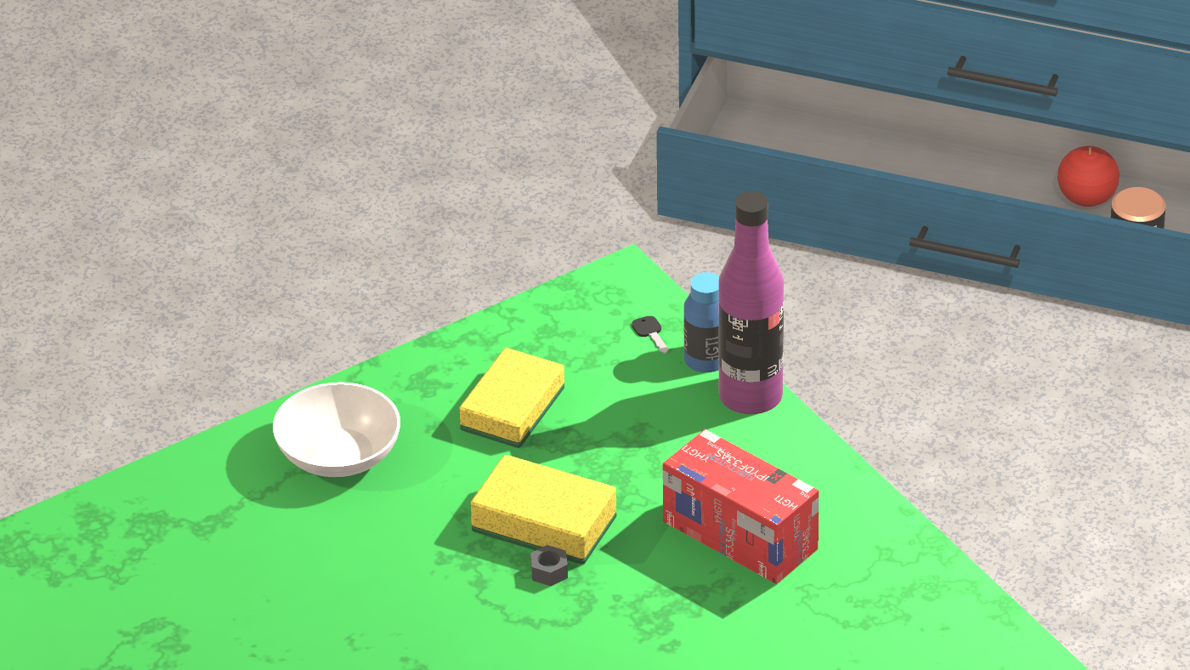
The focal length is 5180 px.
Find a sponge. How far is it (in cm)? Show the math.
Pixel: (512, 397)
Opposite edges: (483, 376), (540, 418)
Size in the image = sqrt((540 - 483)**2 + (418 - 376)**2) = 71 px
True size ~ 6.9 cm
Depth = focal length * true size / size in the image = 5180 * 6.9 / 71 = 503.4 cm
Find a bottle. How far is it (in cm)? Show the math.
Pixel: (750, 315)
Opposite edges: (719, 302), (783, 302)
Size in the image = 783 - 719 = 64 px
True size ~ 5.9 cm
Depth = focal length * true size / size in the image = 5180 * 5.9 / 64 = 477.5 cm
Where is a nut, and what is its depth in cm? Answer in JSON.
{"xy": [547, 559], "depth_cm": 467.7}
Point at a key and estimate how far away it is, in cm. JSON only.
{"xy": [649, 330], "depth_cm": 492.5}
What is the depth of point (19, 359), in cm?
635.3
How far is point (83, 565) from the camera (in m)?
4.69
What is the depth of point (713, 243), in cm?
650.2
